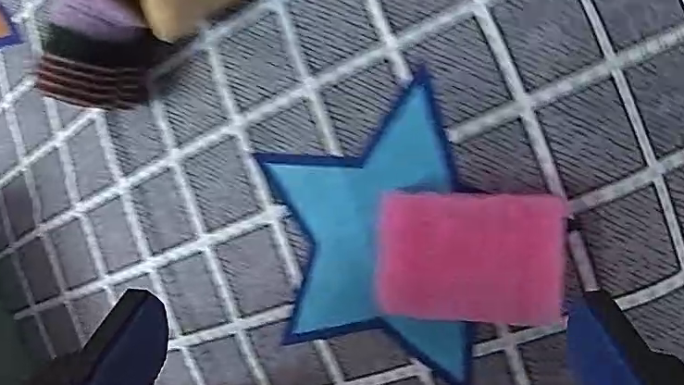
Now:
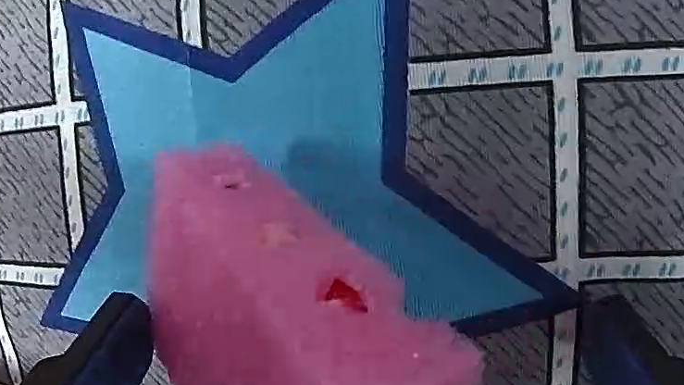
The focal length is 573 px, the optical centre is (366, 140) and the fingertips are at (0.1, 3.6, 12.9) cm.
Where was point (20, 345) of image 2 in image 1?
[268, 366]
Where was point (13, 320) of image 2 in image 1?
[261, 351]
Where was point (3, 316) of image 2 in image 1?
[253, 351]
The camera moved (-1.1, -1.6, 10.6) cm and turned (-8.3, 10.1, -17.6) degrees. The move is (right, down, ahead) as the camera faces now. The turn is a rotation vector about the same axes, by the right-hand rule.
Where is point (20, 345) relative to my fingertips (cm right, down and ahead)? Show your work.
In image 1: (268, 366)
Lens distortion: too large to triangulate
Estimated depth ≈ 13.6 cm
Right of the camera ≈ -10.0 cm
Down from the camera ≈ 5.9 cm
From the fingertips = (right, down, depth) - fingertips = (-10.0, 5.9, 13.6) - (0.1, 3.6, 12.9) = (-10.1, 2.3, 0.7) cm
Between the fingers? no
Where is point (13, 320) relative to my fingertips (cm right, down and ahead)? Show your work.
In image 1: (261, 351)
Lens distortion: too large to triangulate
Estimated depth ≈ 13.6 cm
Right of the camera ≈ -10.1 cm
Down from the camera ≈ 5.2 cm
From the fingertips = (right, down, depth) - fingertips = (-10.1, 5.2, 13.6) - (0.1, 3.6, 12.9) = (-10.2, 1.6, 0.7) cm
Between the fingers? no
